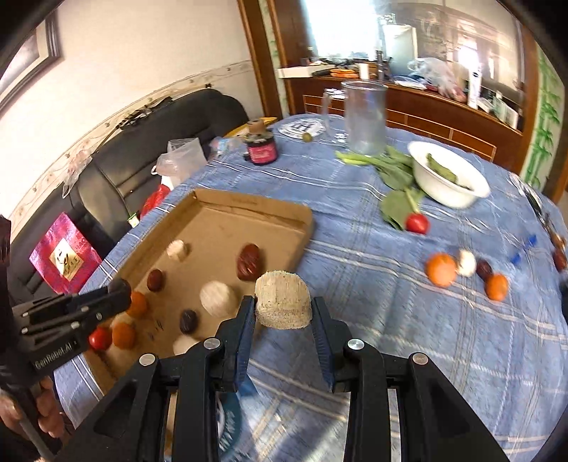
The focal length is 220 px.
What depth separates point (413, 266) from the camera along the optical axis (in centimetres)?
21.3

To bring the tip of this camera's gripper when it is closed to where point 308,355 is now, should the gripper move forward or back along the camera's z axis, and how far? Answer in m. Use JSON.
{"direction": "forward", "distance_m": 0.048}

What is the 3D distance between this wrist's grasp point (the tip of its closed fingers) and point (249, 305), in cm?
2.8

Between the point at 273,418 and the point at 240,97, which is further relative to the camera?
the point at 240,97

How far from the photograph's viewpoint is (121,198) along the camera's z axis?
0.84 meters

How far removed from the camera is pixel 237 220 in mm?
310

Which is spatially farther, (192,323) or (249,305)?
(192,323)

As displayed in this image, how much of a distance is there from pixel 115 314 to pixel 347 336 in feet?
0.59

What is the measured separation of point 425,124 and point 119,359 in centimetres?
106.5

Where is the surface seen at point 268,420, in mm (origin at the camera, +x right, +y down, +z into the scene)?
(-11, 150, 141)

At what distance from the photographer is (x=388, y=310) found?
18.9 centimetres

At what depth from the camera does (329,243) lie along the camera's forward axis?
257 mm

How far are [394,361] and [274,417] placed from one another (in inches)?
5.31

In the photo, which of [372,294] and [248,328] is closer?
[248,328]

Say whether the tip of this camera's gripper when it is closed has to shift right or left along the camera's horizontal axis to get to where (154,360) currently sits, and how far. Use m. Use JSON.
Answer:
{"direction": "left", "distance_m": 0.048}

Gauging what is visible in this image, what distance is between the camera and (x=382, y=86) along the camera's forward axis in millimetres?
268

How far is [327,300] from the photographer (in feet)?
0.69

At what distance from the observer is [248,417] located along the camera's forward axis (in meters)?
0.14

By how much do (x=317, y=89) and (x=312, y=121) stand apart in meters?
0.58

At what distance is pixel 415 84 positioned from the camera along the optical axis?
568 millimetres

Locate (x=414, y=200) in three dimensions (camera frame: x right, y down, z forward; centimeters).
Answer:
(19.5, -6.5, 27.1)

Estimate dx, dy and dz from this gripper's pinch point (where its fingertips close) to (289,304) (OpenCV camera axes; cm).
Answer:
(0.4, -0.6, -1.9)

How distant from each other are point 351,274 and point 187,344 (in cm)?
18.0

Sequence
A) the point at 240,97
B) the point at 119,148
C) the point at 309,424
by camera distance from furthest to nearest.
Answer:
1. the point at 240,97
2. the point at 119,148
3. the point at 309,424

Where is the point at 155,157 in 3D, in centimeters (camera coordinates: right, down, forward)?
(-63.3, -44.4, 91.0)

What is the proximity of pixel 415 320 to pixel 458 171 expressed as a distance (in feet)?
0.92

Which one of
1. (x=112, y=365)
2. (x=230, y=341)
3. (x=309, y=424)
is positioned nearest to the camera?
(x=230, y=341)
